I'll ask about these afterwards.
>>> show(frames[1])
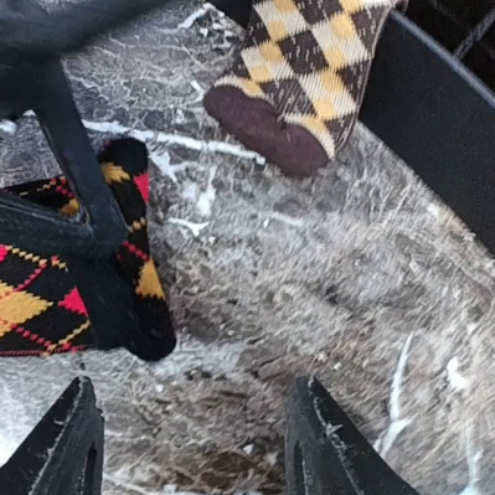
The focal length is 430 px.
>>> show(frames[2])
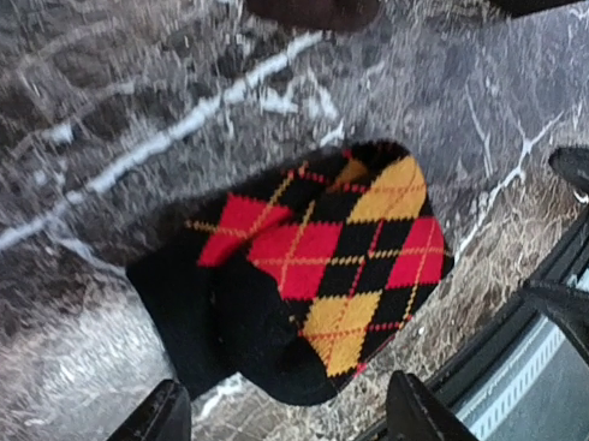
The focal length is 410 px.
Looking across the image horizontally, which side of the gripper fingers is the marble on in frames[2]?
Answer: left
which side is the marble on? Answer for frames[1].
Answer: right
